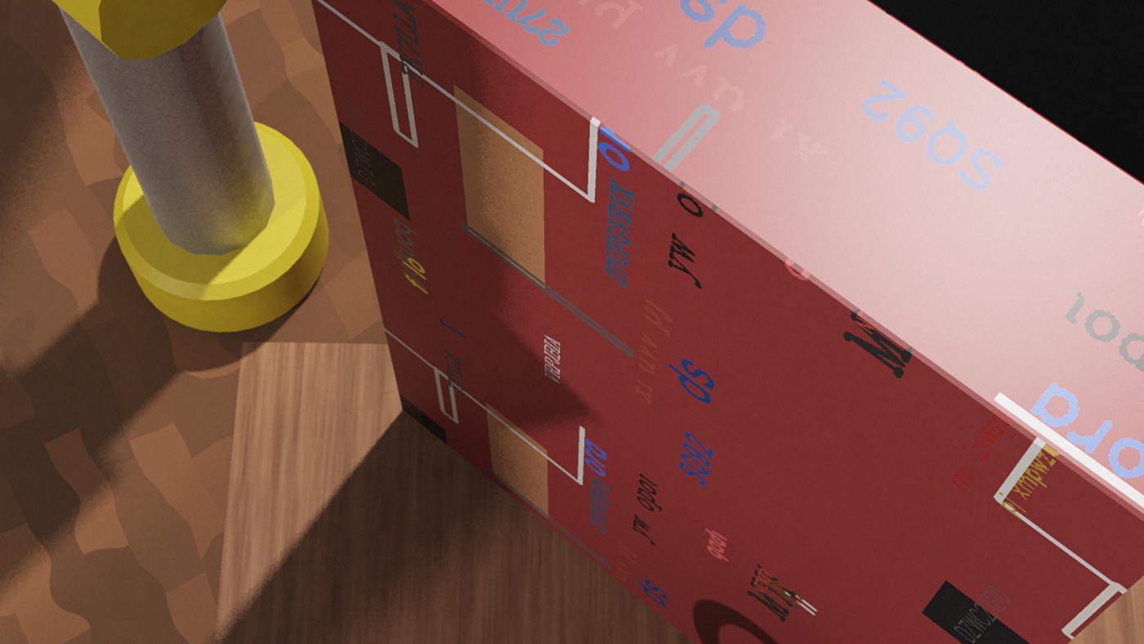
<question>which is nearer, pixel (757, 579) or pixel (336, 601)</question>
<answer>pixel (757, 579)</answer>
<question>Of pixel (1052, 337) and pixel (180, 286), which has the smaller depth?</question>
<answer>pixel (1052, 337)</answer>
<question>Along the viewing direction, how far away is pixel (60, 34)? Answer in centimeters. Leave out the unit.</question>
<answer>67.6</answer>
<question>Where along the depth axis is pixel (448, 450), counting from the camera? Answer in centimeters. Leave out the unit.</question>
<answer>61.1</answer>
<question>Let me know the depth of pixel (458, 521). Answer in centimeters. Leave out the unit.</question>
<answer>60.1</answer>
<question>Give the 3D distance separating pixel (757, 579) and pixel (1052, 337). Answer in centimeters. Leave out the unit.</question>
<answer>18.1</answer>
